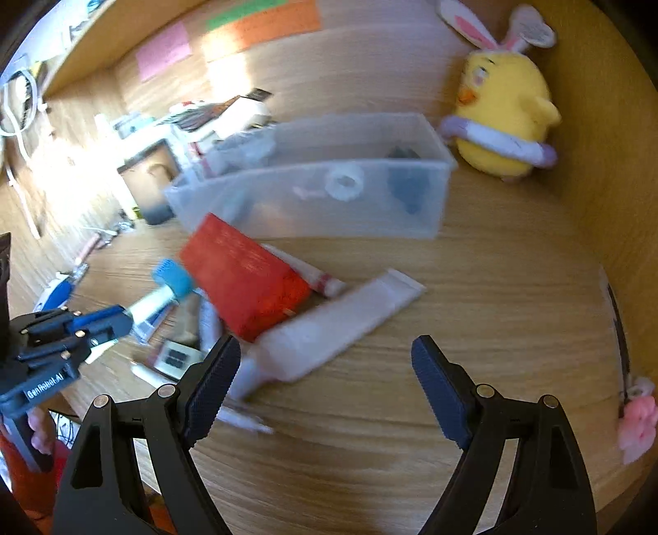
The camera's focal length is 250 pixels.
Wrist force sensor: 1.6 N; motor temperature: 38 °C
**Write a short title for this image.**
Robot Grippers at a Cluttered Desk

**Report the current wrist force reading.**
The wrist force sensor reads 1.6 N.

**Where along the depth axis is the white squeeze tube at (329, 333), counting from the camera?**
Around 0.152 m.

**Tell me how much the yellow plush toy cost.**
I can't tell what the plush toy cost from a photo.

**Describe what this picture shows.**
A cluttered wooden desk holds a clear plastic bin, a yellow plush toy with bunny ears, a red packet, a white tube and other small items, with black gripper jaws in the foreground and another gripper holding a blue-and-white object at the left.

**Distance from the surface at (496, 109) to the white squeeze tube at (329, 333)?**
Around 0.281 m.

